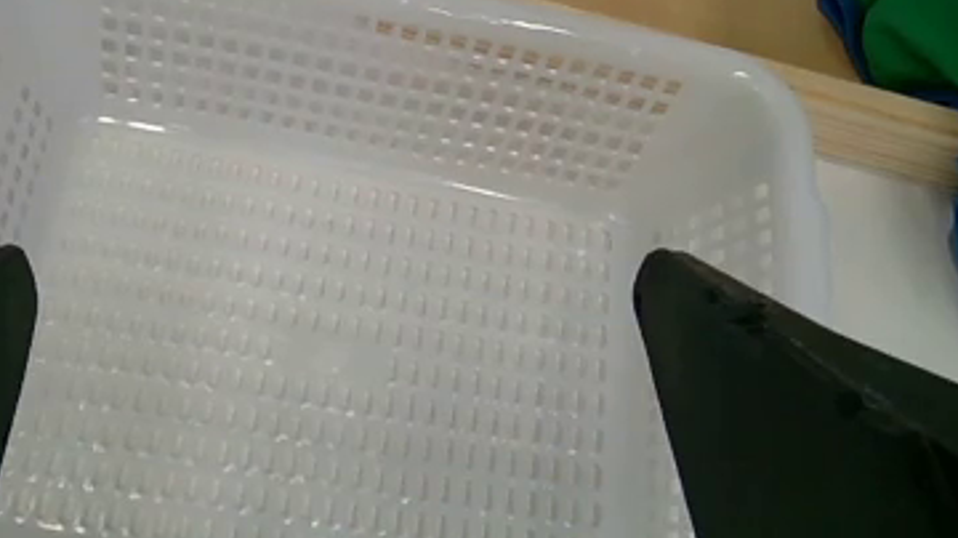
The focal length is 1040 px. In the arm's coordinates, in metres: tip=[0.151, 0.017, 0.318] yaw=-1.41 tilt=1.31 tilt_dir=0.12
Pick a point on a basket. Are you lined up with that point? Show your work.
Basket: at (339, 467)
Going straight down, the gripper lands at: (245, 509)
Offset right in the image ≈ 0.038 m
Offset up in the image ≈ 0.018 m
Image right, in the arm's axes = (cos(yaw), sin(yaw)) = (cos(-1.41), sin(-1.41)) = (0.160, -0.987)
Image up, in the arm's axes = (-sin(yaw), cos(yaw)) = (0.987, 0.160)
Move = offset right * image right + offset up * image up = 0.038 * (0.160, -0.987) + 0.018 * (0.987, 0.160) = (0.024, -0.035) m
Goal = tip + move = (0.151, 0.017) + (0.024, -0.035) = (0.175, -0.018) m
Length of the move = sqrt(0.024^2 + (-0.035)^2) = 0.042 m
Lined up (within 0.02 m)? 0.042 >= 0.02, so no
